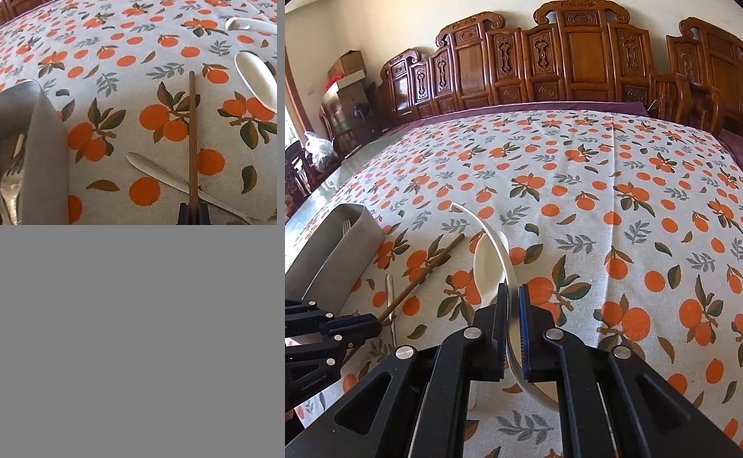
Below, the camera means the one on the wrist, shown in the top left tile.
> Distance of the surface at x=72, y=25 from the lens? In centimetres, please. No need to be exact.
36
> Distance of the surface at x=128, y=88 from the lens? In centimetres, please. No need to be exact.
21
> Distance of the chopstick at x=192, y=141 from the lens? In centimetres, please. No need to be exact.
15
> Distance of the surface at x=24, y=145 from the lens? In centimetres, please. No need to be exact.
19
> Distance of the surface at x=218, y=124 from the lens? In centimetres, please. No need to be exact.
16
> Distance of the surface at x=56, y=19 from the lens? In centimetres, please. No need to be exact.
42
